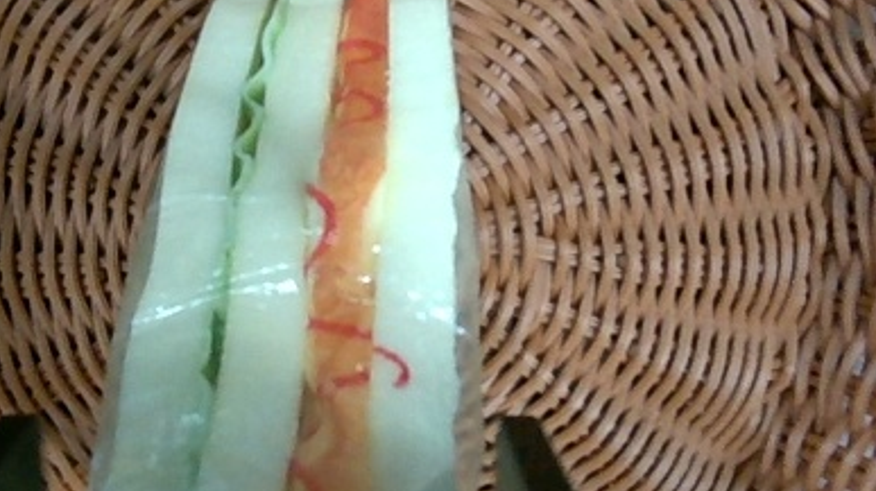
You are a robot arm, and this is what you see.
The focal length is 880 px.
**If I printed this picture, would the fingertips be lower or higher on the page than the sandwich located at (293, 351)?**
The fingertips are lower in the picture.

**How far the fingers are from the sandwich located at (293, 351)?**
The fingertips are 1.7 in from the sandwich located at (293, 351).

